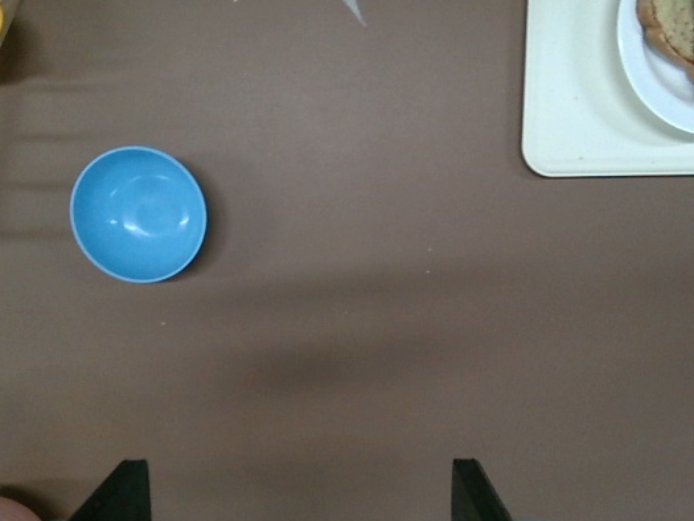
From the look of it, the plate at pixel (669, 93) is 0.539 m from the camera.
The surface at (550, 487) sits 0.603 m from the camera.
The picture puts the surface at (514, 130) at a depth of 0.548 m.
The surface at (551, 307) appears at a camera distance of 0.572 m.
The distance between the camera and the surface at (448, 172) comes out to 0.552 m.
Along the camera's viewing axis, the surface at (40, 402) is 0.576 m out.
